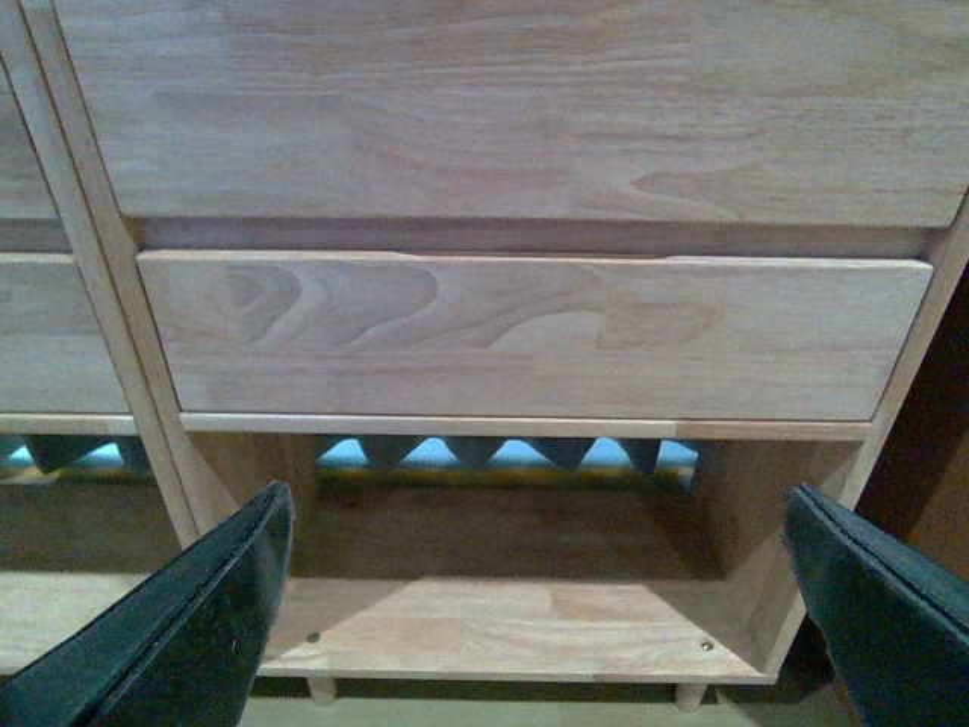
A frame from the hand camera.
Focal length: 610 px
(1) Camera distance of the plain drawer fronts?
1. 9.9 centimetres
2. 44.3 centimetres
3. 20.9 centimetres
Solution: 2
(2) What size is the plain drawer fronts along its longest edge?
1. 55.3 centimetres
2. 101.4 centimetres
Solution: 1
